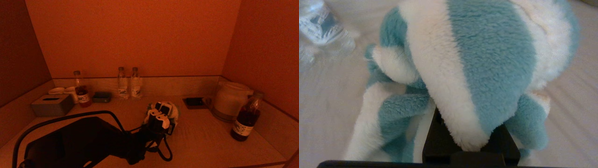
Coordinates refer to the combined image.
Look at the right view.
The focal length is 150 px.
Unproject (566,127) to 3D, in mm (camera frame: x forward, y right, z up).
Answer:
(162, 126, -45)

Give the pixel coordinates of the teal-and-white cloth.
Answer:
(481, 70)

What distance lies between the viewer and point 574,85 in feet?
0.626

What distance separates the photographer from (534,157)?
150mm

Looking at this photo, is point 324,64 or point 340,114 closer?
point 340,114

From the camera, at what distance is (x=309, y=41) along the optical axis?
0.872 feet

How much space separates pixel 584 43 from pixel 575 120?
0.140 meters

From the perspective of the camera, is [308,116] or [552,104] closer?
[552,104]

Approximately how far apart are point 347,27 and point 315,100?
0.168 metres

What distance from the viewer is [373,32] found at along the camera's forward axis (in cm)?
35.7

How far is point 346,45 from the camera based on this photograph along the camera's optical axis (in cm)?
33.9

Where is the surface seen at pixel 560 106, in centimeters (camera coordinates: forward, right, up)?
(17.8, 13.2, -2.4)

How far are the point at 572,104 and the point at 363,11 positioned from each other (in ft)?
1.323

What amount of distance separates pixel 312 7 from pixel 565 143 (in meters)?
0.426

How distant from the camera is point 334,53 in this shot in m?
0.305

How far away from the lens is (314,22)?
0.874 feet

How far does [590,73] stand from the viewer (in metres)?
0.197

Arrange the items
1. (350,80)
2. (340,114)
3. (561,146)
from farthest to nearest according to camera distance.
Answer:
(350,80)
(340,114)
(561,146)
